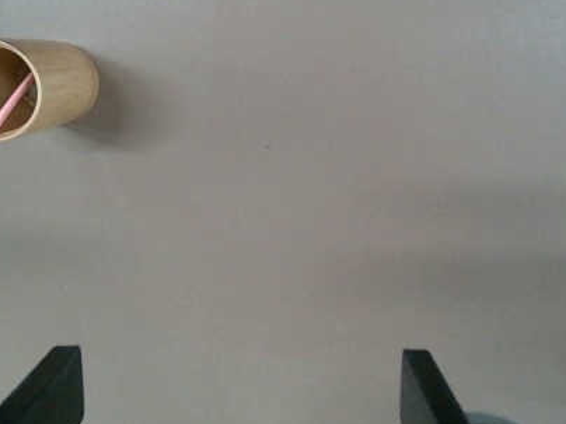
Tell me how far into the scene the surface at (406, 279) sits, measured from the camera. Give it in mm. 573 mm
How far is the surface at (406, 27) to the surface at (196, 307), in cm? 35.7 cm
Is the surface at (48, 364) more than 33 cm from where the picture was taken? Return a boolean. False
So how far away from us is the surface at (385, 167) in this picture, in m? 0.539 m
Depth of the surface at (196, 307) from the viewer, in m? 0.588 m
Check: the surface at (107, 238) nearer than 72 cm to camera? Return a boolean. True
